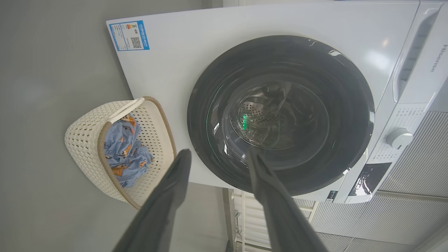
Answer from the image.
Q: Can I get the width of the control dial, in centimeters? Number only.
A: 5.0
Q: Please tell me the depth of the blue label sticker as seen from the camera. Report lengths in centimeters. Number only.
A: 43.4
